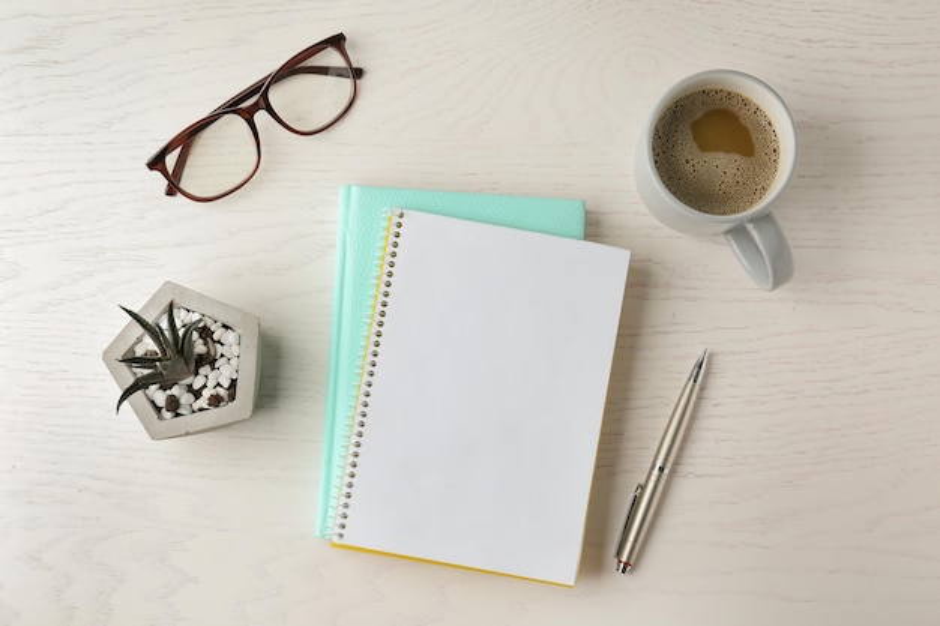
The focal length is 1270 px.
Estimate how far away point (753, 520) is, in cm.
76.0
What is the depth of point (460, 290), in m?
0.745
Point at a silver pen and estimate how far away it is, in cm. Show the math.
Pixel: (656, 472)
Endpoints: (617, 571), (708, 352)
Size in the image = sqrt((708 - 617)**2 + (571 - 352)**2) = 237 px
Physical size ~ 14.0 cm
Distance = focal length * physical size / size in the image = 1270 * 14.0 / 237 = 75.0 cm
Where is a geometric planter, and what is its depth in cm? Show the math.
Pixel: (203, 404)
Endpoints: (104, 352), (260, 376)
Size in the image = sqrt((260 - 104)**2 + (376 - 352)**2) = 158 px
Physical size ~ 8.9 cm
Distance = focal length * physical size / size in the image = 1270 * 8.9 / 158 = 71.5 cm
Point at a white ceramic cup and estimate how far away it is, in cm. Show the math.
Pixel: (748, 222)
Endpoints: (694, 74), (762, 287)
Size in the image = sqrt((762 - 694)**2 + (287 - 74)**2) = 224 px
Physical size ~ 12.7 cm
Distance = focal length * physical size / size in the image = 1270 * 12.7 / 224 = 72.0 cm
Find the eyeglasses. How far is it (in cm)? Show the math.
Pixel: (236, 129)
Endpoints: (165, 189), (349, 60)
Size in the image = sqrt((349 - 165)**2 + (189 - 60)**2) = 225 px
Physical size ~ 13.6 cm
Distance = focal length * physical size / size in the image = 1270 * 13.6 / 225 = 76.8 cm
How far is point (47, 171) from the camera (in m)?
0.771
